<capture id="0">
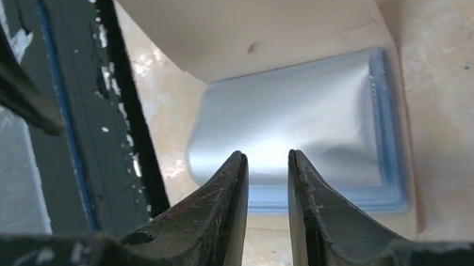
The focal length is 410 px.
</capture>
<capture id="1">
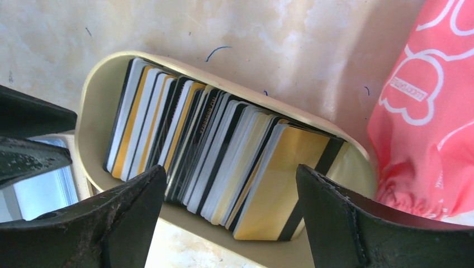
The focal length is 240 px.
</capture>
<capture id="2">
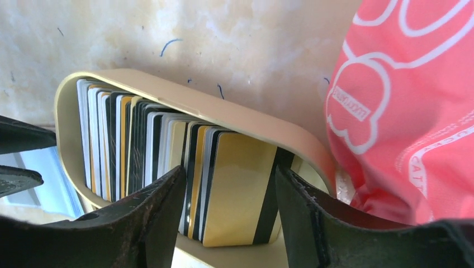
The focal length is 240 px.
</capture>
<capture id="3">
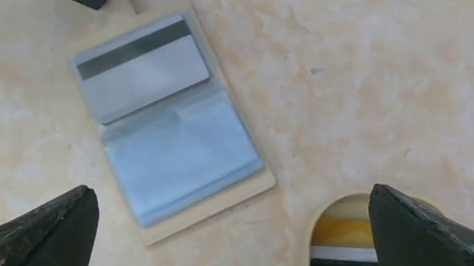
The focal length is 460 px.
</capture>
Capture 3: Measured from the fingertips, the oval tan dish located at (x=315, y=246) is 172 millimeters away.
